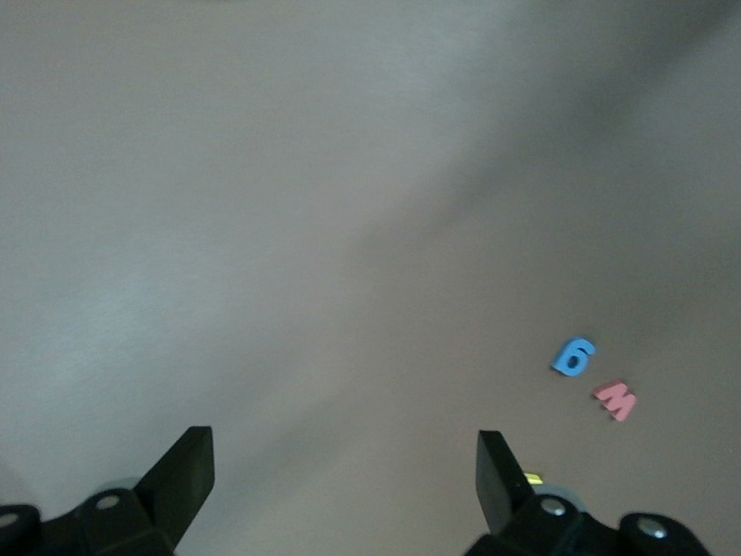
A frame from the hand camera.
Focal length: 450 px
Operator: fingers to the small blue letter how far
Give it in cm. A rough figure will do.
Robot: Roughly 28 centimetres
